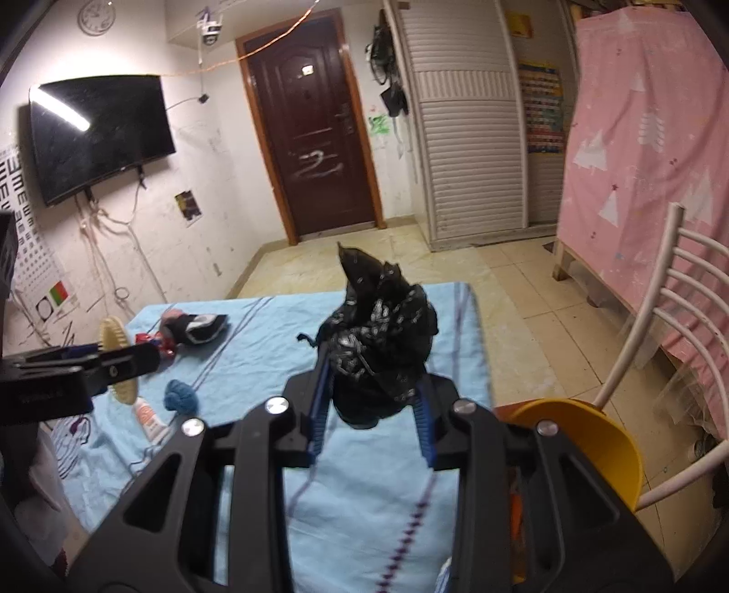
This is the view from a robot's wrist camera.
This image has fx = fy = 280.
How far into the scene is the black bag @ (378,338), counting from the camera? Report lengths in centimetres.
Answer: 10
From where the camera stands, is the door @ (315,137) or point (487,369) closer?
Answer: point (487,369)
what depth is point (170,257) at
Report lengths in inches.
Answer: 50
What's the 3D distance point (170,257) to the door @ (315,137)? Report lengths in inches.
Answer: 59
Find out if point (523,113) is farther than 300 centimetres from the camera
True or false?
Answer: False
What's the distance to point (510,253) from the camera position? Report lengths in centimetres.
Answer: 175
